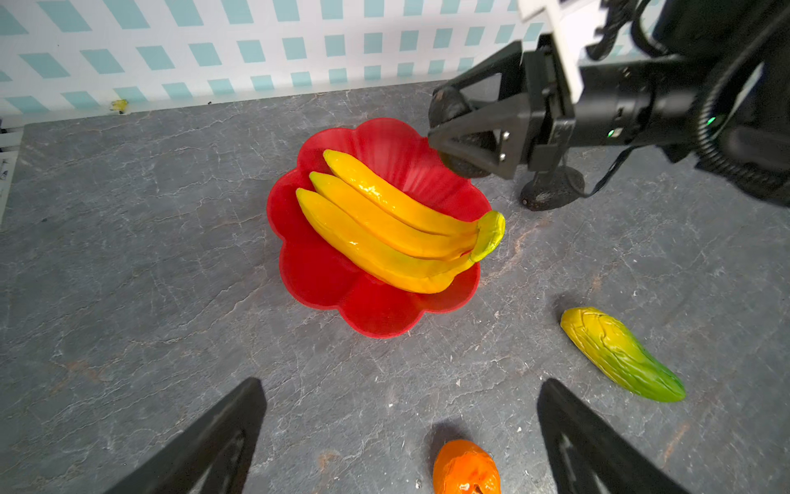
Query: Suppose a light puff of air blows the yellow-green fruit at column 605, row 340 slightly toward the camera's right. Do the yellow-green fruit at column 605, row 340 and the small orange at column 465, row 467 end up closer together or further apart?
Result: further apart
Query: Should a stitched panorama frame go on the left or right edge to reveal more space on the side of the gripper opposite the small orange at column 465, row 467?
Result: left
